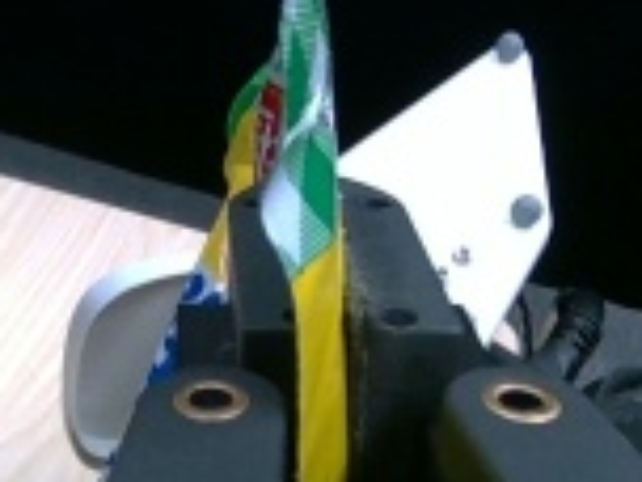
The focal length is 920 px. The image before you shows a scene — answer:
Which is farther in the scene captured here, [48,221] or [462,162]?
[48,221]

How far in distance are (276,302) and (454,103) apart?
13.3cm

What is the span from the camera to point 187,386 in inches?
2.93

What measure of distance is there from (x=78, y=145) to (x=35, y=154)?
0.128m

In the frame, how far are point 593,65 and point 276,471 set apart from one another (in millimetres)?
1471

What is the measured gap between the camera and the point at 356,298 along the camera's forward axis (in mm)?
88

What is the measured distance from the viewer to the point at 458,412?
0.241ft

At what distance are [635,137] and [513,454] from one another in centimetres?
151.6

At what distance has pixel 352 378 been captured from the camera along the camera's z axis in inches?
3.35

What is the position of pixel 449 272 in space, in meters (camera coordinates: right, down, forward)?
(0.024, 0.006, 0.182)

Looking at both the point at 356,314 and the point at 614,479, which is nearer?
the point at 614,479

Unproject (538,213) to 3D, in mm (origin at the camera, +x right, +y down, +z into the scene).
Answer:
(43, -6, 189)

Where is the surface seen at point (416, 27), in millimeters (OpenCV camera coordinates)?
(147, -337, 1454)

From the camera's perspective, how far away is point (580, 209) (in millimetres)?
1580

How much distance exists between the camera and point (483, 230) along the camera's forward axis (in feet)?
0.614

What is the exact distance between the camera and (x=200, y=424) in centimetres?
7.0

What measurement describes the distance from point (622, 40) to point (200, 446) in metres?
1.465

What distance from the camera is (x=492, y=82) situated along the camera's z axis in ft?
0.701

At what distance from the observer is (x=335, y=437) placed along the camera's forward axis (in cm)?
8.3

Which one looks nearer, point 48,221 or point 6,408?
point 6,408

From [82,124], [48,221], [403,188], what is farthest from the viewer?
[82,124]

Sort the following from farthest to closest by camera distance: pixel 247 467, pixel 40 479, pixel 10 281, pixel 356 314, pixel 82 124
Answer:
pixel 82 124 > pixel 10 281 > pixel 40 479 > pixel 356 314 > pixel 247 467
